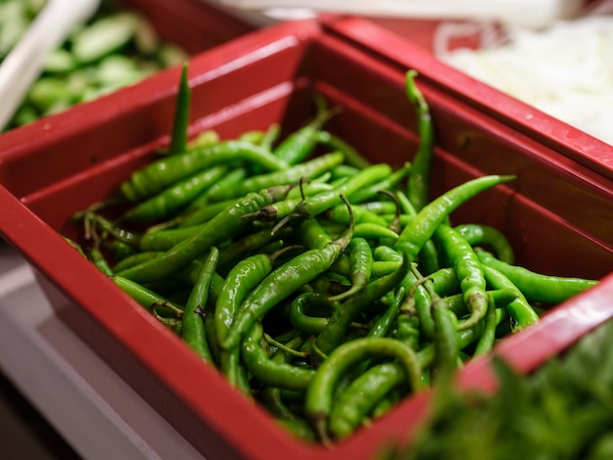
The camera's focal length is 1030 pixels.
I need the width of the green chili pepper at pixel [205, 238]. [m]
About 0.011 meters across.
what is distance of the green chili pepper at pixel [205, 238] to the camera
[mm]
515 millimeters or so.
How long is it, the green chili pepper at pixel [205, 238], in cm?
It's 9.0 centimeters long.
